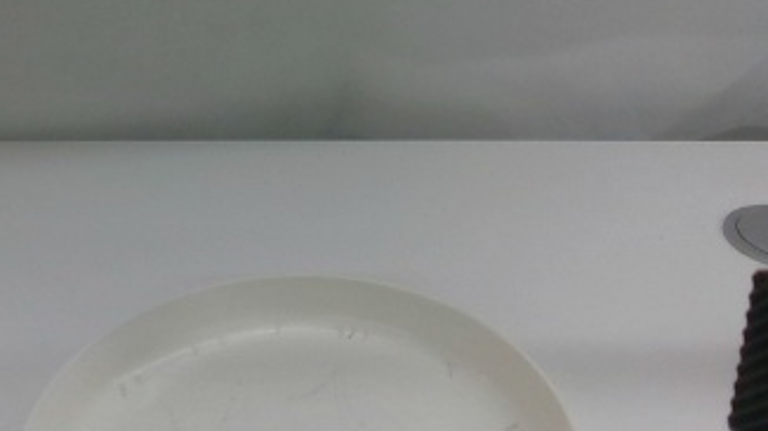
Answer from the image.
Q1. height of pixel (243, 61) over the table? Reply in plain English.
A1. Its height is 43mm.

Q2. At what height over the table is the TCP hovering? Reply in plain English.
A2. The tips are 188mm up.

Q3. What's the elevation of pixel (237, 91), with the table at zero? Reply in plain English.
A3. Its height is 25mm.

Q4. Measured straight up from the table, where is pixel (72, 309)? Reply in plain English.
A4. Its height is 0mm.

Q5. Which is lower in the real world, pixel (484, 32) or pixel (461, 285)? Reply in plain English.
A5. Pixel (461, 285) is lower.

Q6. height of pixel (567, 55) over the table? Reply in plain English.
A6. Its height is 41mm.

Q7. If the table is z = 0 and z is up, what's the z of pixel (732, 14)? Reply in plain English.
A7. Its height is 64mm.

